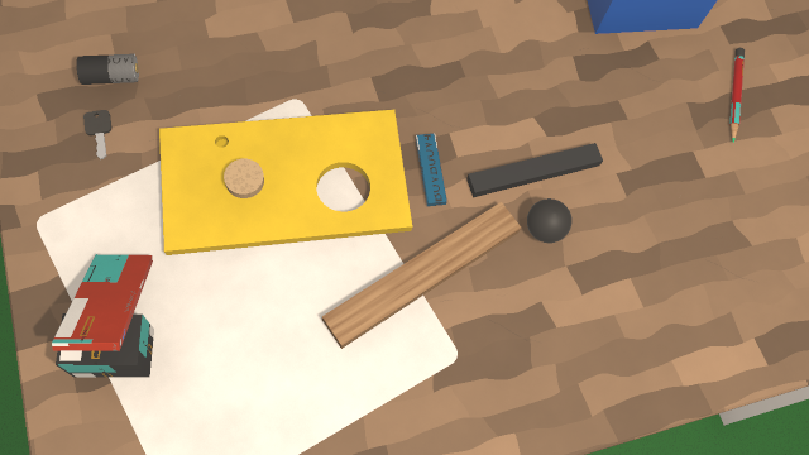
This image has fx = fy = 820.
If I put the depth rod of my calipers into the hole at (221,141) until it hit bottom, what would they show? 7mm.
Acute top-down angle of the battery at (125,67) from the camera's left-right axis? 6°.
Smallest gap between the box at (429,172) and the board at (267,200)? 17mm.
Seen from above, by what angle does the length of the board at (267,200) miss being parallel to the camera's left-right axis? 8°.
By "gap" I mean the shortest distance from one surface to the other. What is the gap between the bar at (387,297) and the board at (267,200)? 25mm.
